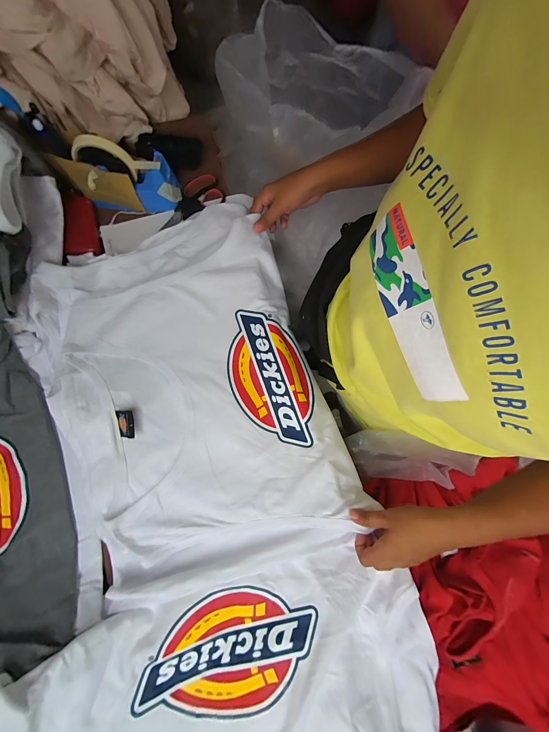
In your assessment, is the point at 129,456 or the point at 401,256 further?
the point at 129,456

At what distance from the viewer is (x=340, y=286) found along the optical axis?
37.5 cm

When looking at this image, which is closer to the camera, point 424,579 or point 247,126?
point 424,579

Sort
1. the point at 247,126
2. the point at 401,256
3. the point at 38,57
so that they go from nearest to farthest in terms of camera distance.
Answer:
the point at 401,256 → the point at 38,57 → the point at 247,126

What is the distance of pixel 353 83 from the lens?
0.633m

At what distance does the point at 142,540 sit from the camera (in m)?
0.395

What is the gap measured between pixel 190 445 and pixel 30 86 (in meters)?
0.564

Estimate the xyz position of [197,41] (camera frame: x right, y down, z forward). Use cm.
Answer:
(-33.2, -140.1, 120.4)

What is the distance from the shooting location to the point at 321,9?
1249 mm

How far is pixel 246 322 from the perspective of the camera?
18.27 inches

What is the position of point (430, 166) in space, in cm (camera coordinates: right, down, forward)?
(10.8, -13.8, 19.3)

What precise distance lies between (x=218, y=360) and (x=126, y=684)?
42.4 cm

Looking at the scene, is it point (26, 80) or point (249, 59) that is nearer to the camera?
point (26, 80)

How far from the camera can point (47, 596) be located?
0.367m

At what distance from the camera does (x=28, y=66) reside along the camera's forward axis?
37.8 centimetres

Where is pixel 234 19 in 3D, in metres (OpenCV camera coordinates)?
(-0.183, -1.574, 1.265)

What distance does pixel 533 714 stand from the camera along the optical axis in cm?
37.8

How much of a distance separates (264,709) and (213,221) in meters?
0.698

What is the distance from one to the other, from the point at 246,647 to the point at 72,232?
671 millimetres

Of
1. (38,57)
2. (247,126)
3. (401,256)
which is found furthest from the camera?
(247,126)

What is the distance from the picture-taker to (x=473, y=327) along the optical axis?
18.0 cm

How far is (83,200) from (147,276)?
0.168 m

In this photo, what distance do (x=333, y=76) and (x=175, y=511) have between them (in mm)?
960
